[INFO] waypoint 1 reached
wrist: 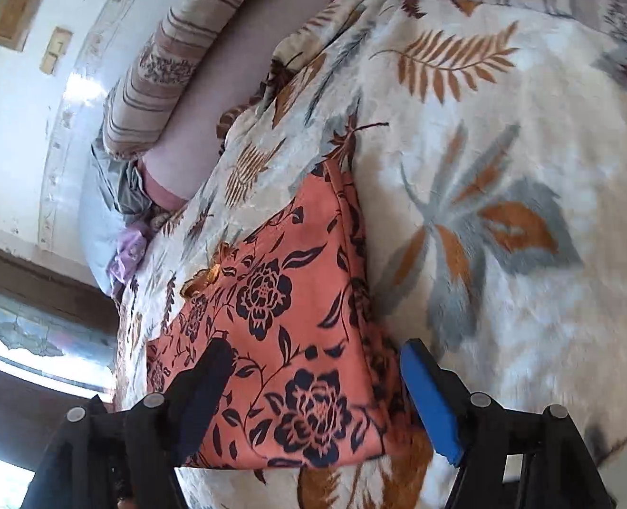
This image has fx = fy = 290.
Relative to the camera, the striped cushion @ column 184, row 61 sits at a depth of 463 mm.
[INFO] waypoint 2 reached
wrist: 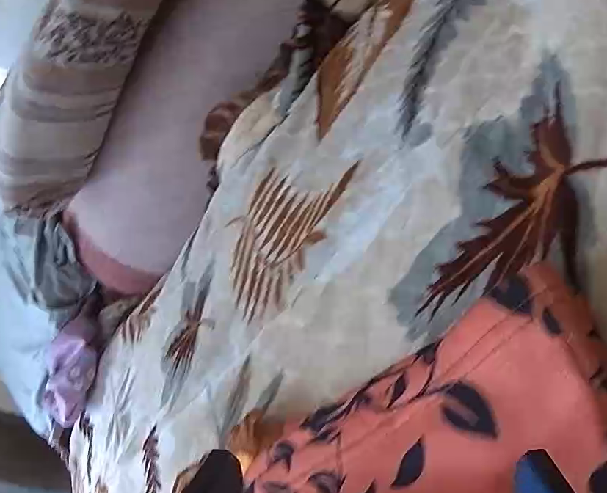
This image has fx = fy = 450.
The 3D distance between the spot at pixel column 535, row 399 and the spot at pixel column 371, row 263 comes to 148 mm.
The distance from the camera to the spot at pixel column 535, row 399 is 126 mm.
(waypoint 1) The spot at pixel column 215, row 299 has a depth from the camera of 332 mm.
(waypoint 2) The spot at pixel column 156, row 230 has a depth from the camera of 618 mm.
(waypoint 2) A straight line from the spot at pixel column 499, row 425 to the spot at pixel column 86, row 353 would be 710 mm long.
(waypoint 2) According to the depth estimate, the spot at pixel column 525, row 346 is 135 mm from the camera.
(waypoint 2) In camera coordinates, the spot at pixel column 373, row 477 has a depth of 179 mm.
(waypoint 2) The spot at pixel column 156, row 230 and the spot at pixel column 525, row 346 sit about 562 mm from each other.
